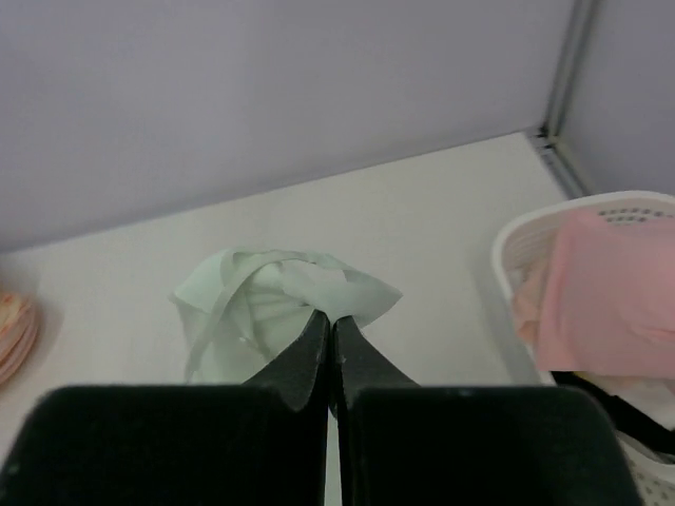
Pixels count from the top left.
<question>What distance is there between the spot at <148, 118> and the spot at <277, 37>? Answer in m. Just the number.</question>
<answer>0.222</answer>
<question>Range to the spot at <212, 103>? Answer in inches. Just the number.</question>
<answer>23.1</answer>
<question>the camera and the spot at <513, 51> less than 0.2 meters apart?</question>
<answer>Nope.</answer>
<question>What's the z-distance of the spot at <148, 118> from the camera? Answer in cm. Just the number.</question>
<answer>59.0</answer>
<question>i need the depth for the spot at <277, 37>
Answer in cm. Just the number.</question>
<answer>52.6</answer>
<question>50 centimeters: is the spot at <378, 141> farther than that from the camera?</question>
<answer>Yep.</answer>
